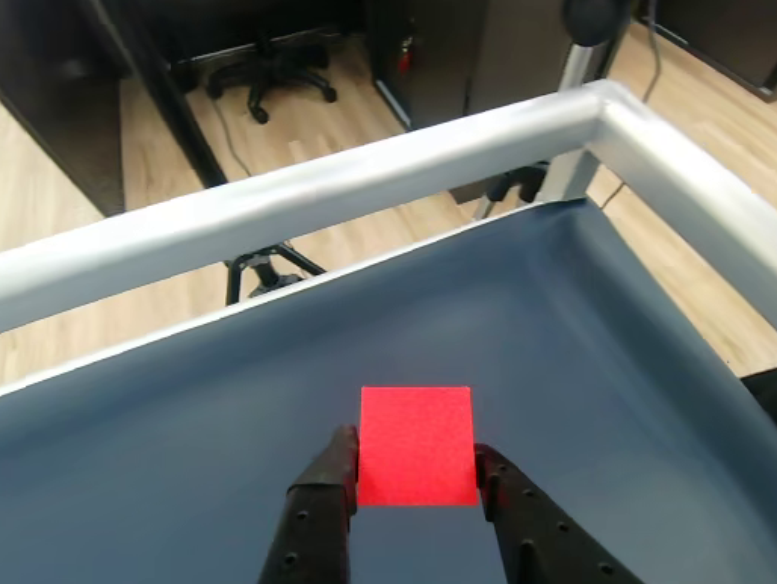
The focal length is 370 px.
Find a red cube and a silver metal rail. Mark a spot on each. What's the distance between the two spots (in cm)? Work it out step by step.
Red cube: at (416, 445), depth ≈ 12.4 cm
Silver metal rail: at (428, 156), depth ≈ 22.4 cm
Difference across the image ≈ 14.6 cm
Depth difference = 22.4 - 12.4 = 10.0 cm
Distance = √(difference across the image² + depth difference²) = √(14.6² + 10.0²) = 17.7 cm
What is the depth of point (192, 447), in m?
0.236
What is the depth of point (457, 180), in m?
0.243
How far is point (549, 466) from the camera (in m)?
0.225
